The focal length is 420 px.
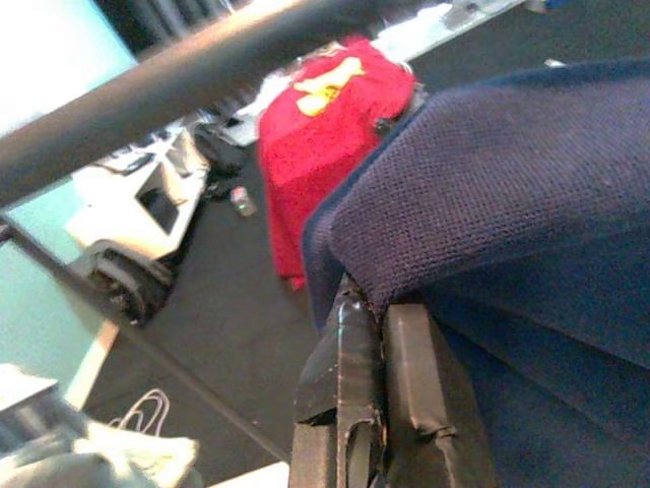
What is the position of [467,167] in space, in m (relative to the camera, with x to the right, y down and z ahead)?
(0.026, -0.015, 0.079)

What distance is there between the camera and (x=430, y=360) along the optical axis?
0.065 metres

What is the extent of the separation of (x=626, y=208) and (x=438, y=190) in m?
0.031

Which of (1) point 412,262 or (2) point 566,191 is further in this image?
(2) point 566,191

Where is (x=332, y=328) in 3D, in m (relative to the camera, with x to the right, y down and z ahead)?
(0.000, 0.015, 0.075)

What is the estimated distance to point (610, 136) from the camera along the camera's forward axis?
3.22 inches

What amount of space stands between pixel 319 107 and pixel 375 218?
124.3 centimetres

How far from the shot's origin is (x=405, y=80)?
4.092 ft

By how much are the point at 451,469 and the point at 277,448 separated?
695 mm

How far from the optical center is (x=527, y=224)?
0.072m

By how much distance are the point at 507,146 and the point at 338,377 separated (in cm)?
5.4

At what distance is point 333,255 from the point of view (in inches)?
3.73

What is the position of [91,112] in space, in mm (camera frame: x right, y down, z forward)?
(-71, -40, 124)

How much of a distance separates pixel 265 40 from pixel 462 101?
6.5cm

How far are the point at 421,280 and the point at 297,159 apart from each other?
45.21 inches

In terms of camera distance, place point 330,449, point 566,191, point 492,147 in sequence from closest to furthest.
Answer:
point 330,449 < point 492,147 < point 566,191

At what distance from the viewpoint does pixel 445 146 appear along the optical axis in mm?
81

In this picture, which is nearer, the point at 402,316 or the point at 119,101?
the point at 402,316

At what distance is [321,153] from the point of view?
1174 mm

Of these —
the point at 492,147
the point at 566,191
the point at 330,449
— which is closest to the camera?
the point at 330,449

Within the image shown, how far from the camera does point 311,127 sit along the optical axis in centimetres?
121.6

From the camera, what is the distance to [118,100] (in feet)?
0.406

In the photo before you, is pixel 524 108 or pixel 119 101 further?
pixel 119 101
